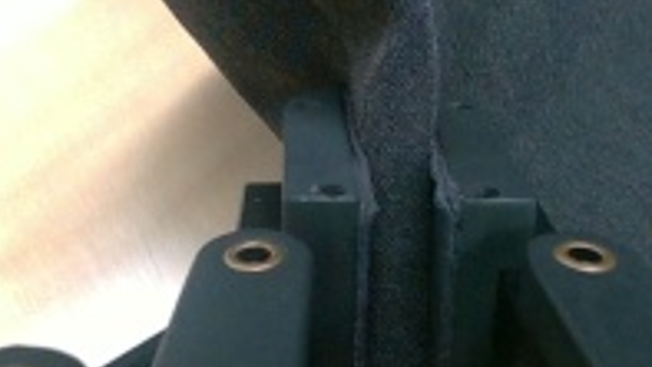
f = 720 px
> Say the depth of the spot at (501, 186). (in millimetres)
Around 84 mm.
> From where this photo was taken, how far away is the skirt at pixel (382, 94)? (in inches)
Around 4 in.
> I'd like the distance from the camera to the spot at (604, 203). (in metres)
Around 0.17 m.
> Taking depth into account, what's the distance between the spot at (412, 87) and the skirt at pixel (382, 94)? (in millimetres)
Around 4 mm.
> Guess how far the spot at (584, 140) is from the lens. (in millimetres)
Around 169 mm.
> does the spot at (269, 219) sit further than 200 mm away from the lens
No.
